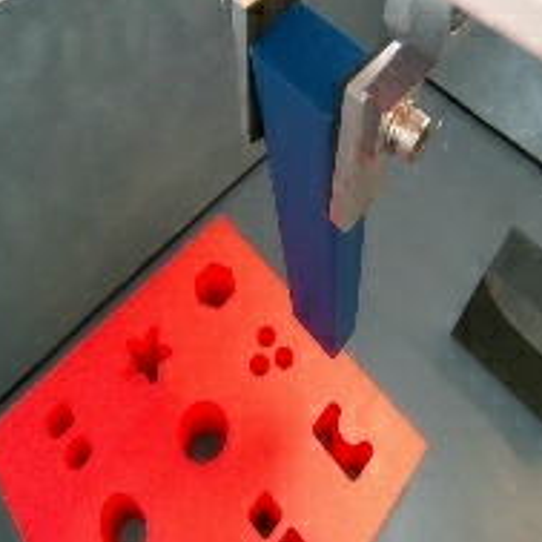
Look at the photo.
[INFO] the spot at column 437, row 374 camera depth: 41 cm
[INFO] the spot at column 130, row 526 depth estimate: 34 cm
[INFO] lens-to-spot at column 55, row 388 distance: 34 cm
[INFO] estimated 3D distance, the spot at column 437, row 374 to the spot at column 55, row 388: 32 cm
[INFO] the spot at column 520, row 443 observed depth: 39 cm
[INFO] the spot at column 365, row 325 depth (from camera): 43 cm
